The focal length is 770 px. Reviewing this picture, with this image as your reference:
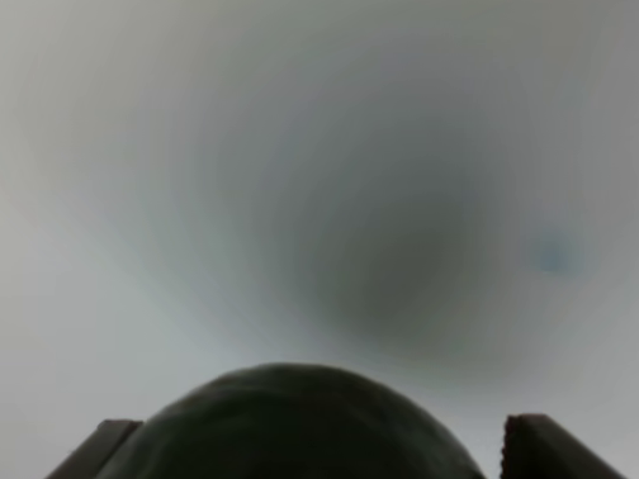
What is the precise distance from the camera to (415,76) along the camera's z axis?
0.123 m

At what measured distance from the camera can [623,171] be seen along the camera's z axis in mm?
132

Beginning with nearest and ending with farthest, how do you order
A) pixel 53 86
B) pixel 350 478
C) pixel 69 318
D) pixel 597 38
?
pixel 350 478 < pixel 597 38 < pixel 53 86 < pixel 69 318

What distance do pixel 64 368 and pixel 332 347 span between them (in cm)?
7.1

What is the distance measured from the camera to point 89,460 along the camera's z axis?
0.103 metres

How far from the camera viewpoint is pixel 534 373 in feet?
0.574

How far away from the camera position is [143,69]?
0.129 meters

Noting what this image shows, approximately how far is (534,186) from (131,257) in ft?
0.276

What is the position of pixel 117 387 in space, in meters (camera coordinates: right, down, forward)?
(-0.053, 0.038, 0.199)

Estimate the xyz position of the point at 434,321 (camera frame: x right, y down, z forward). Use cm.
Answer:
(2.5, 1.8, 16.6)

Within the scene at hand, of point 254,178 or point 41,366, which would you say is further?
point 41,366

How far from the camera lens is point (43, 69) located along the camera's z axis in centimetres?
13.2

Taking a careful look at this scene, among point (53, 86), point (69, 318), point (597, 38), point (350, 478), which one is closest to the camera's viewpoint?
point (350, 478)

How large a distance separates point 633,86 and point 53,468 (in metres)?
0.197

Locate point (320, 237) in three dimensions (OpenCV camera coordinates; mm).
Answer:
(0, 0, 153)

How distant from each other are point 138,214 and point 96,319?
0.039 meters

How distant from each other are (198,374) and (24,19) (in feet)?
0.320

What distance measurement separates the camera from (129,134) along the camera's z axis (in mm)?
140

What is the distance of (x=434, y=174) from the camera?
0.137 meters

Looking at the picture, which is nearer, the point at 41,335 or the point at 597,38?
the point at 597,38

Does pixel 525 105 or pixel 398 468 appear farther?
pixel 525 105

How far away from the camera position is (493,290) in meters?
0.157
